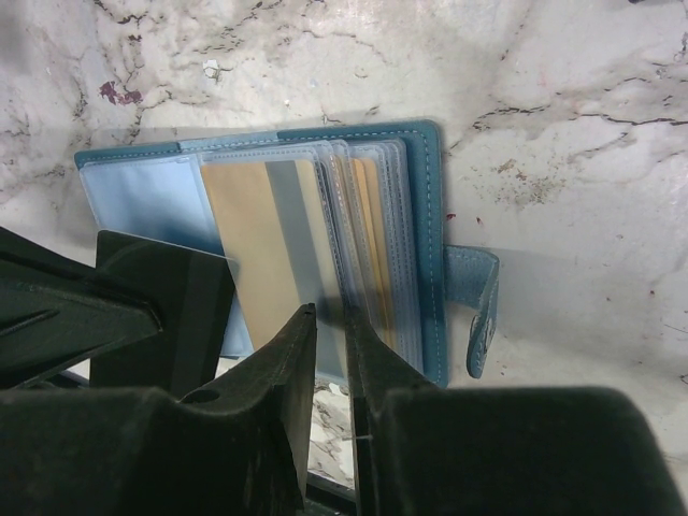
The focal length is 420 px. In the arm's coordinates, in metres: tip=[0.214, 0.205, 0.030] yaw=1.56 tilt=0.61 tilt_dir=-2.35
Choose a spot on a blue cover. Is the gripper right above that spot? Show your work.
Blue cover: pixel (471, 269)
Going straight down, the gripper lands at: (334, 312)
Gap right in the picture ~ 0.043 m
Gap up in the picture ~ 0.018 m
Picture right, in the arm's axes = (cos(yaw), sin(yaw)) = (cos(1.56), sin(1.56)) = (0.011, 1.000)
Picture up, in the arm's axes = (-sin(yaw), cos(yaw)) = (-1.000, 0.011)
Move = gap right * picture right + gap up * picture up = 0.043 * (0.011, 1.000) + 0.018 * (-1.000, 0.011) = (-0.018, 0.043) m
Goal = tip + move = (0.214, 0.205) + (-0.018, 0.043) = (0.196, 0.248) m
Distance to move = sqrt((-0.018)**2 + 0.043**2) = 0.047 m
Lined up (within 0.02 m)? 0.047 >= 0.02, so no
